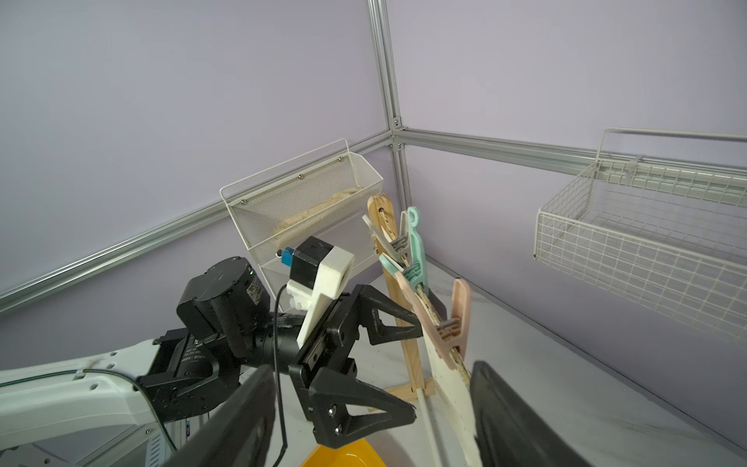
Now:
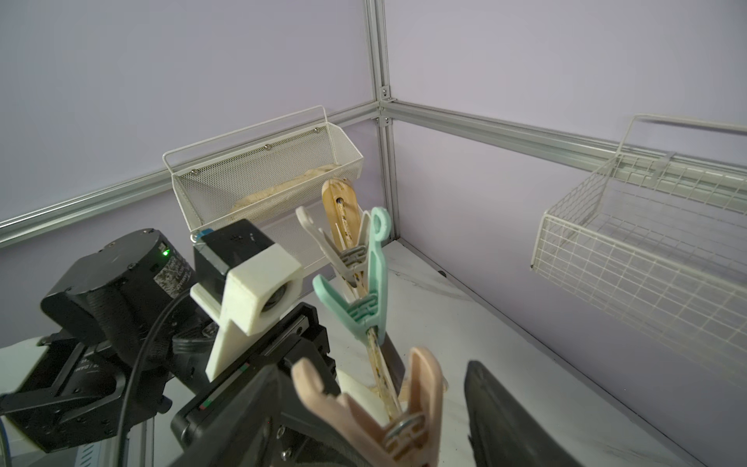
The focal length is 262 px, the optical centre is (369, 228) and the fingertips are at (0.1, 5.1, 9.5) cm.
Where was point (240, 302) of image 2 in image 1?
[329, 279]
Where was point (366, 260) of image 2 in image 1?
[407, 243]
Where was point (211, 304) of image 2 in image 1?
[303, 289]
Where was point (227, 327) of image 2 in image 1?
[318, 299]
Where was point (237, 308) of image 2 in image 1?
[326, 283]
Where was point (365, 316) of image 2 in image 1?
[413, 277]
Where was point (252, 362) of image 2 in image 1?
[325, 329]
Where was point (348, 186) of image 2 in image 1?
[386, 198]
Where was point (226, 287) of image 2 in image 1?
[318, 273]
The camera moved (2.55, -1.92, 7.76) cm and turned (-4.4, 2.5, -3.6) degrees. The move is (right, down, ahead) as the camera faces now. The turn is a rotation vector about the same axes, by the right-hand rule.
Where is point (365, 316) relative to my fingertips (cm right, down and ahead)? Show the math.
Match in image 1: (413, 277)
Lens distortion: small
With the camera's turn undone = (413, 277) rotated by (4.4, -2.5, 3.6) degrees = (398, 258)
Shift in y = 258 - 316 = -58 px
Pixels from centre = 258 - 228 = 30 px
Depth = (focal length · move down - pixels from centre · move ahead) / shift = (262 · (-1.92) - 30 · 7.76) / (-58) = (-503.04 - 232.8) / (-58) = -735.84 / (-58) = 12.7 cm
Right of the camera ≈ -0.2 cm
Down from the camera ≈ 4.0 cm
From the fingertips = (right, down, depth) - fingertips = (-0.2, 4.0, 12.7) - (0.1, 5.1, 9.5) = (-0.3, -1.1, 3.2) cm
Between the fingers? no
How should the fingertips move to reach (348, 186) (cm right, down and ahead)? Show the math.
Match in image 1: (386, 198)
Lens distortion: small
With the camera's turn undone = (386, 198) rotated by (4.4, -2.5, 3.6) degrees = (377, 178)
Shift in x = 377 - 348 = 29 px
Pixels from centre = 377 - 369 = 8 px
Depth = (focal length · move right - pixels from centre · move ahead) / shift = (262 · 2.55 - 8 · 7.76) / 29 = (668.1 - 62.08) / 29 = 606.02 / 29 = 20.9 cm
Right of the camera ≈ -1.7 cm
Down from the camera ≈ -3.1 cm
From the fingertips = (right, down, depth) - fingertips = (-1.7, -3.1, 20.9) - (0.1, 5.1, 9.5) = (-1.8, -8.2, 11.4) cm
Between the fingers? no
